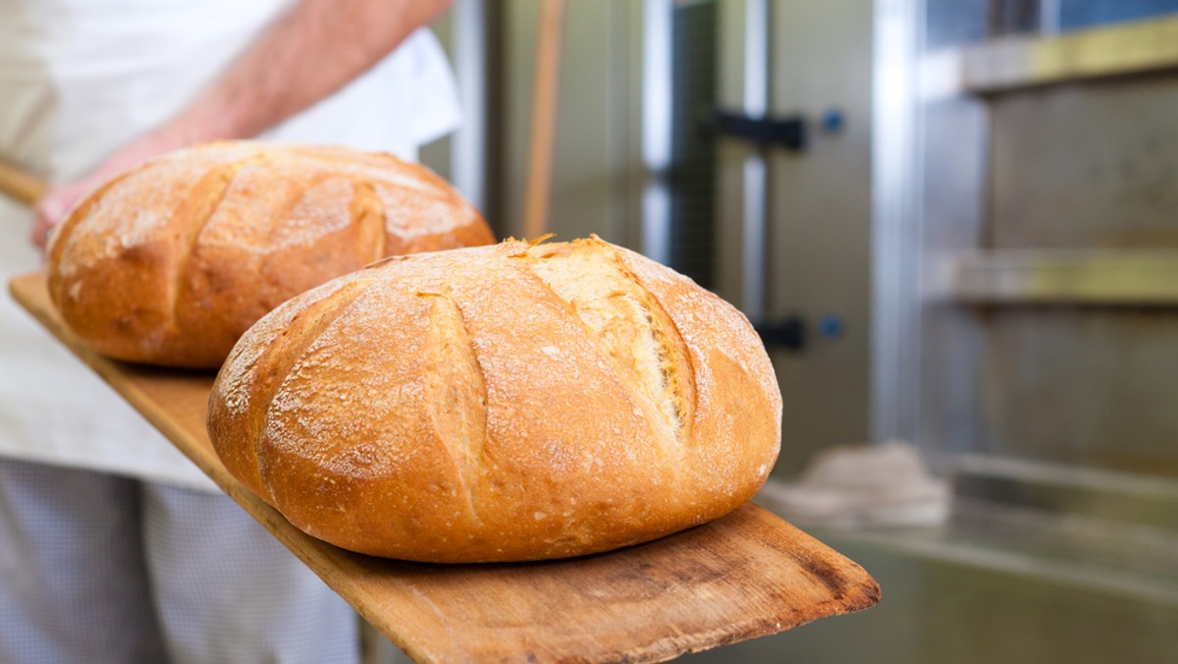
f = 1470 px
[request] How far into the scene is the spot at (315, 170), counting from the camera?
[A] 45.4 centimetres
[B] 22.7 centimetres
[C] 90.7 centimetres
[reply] C
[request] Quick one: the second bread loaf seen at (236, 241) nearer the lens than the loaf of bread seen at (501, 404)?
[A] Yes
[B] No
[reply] B
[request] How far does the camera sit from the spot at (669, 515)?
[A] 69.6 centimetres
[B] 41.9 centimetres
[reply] A
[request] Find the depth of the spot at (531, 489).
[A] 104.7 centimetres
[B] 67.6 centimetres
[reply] B
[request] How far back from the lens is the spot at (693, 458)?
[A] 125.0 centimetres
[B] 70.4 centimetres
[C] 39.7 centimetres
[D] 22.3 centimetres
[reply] B
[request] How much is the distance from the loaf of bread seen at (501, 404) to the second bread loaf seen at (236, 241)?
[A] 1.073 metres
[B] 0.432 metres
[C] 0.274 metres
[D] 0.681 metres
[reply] C
